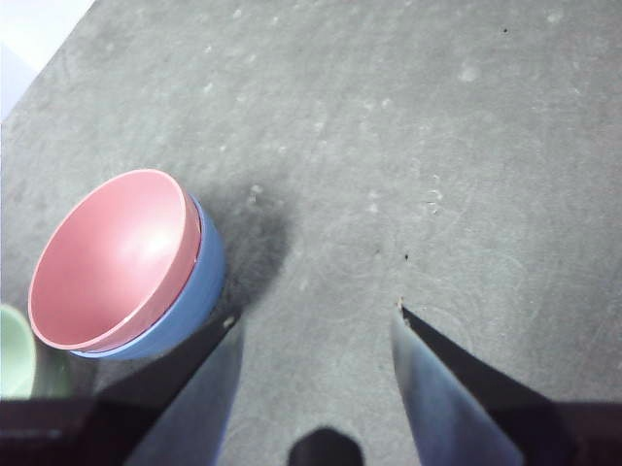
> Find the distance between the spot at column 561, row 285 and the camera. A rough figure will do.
0.28 meters or so.
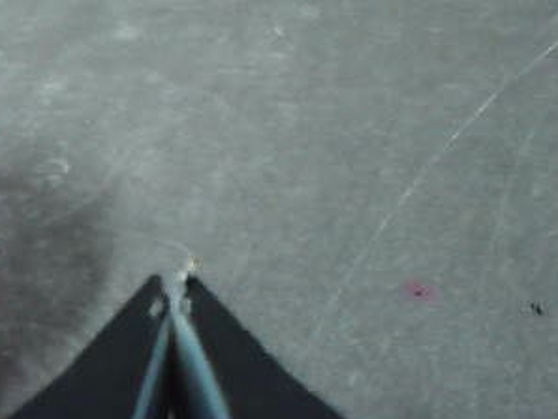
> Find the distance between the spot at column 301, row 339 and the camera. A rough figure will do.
0.28 meters or so.
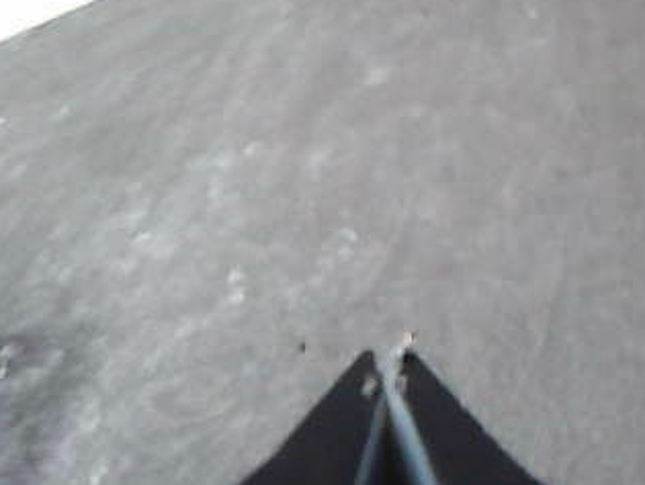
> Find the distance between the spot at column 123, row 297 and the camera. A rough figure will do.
0.43 meters or so.
